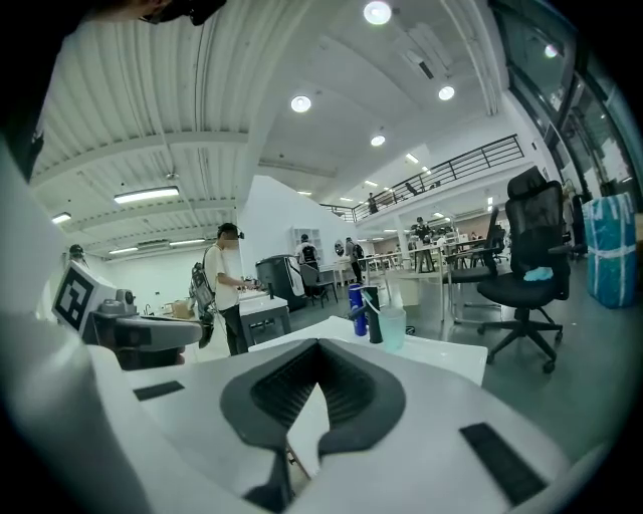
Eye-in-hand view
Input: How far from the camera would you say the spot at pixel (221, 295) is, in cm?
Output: That's 123.6 centimeters.
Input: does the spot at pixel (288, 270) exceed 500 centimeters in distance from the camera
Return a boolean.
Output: False
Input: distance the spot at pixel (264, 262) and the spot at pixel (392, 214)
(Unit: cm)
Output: Looks like 481.0 centimeters.
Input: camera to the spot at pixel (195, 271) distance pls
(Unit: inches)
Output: 47.2 inches.
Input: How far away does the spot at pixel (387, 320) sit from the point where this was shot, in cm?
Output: It's roughly 37.0 centimeters from the lens.
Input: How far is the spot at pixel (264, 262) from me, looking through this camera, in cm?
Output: Roughly 245.9 centimeters from the viewpoint.
